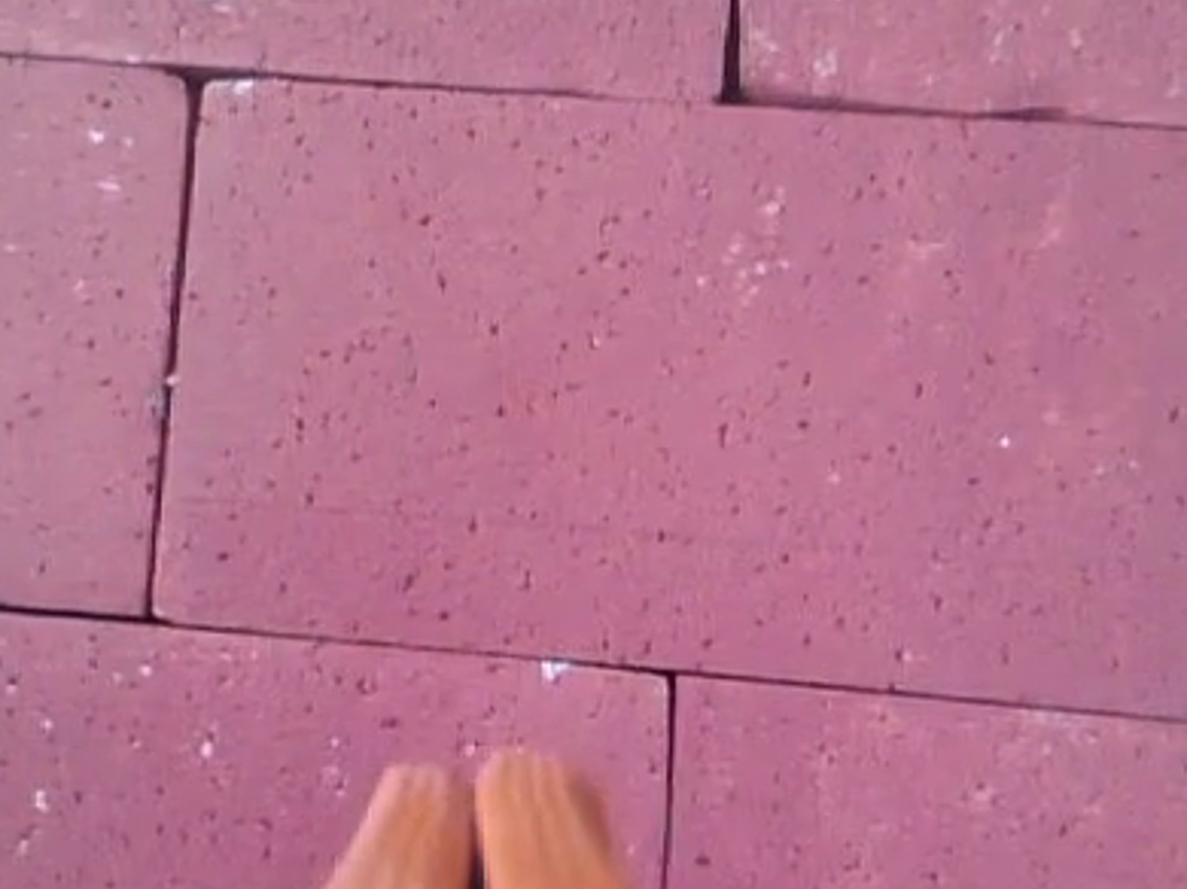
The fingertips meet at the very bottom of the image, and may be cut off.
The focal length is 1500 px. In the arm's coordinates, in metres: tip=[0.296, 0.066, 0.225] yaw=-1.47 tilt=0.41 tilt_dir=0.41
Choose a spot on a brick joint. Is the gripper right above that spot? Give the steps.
Brick joint: pixel (668, 756)
Spot straight below the gripper: (591, 661)
Error right in the image ≈ 0.016 m
Error up in the image ≈ -0.019 m
Image right, in the arm's axes = (cos(yaw), sin(yaw)) = (cos(-1.47), sin(-1.47)) = (0.101, -0.995)
Image up, in the arm's axes = (-sin(yaw), cos(yaw)) = (0.995, 0.101)
Move = error right · image right + error up · image up = 0.016 · (0.101, -0.995) + (-0.019) · (0.995, 0.101) = (-0.017, -0.018) m
Target = tip + move = (0.296, 0.066) + (-0.017, -0.018) = (0.279, 0.048) m
Length of the move = √((-0.017)² + (-0.018)²) = 0.025 m
Lined up (within 0.02 m)? 0.025 ≥ 0.02, so no
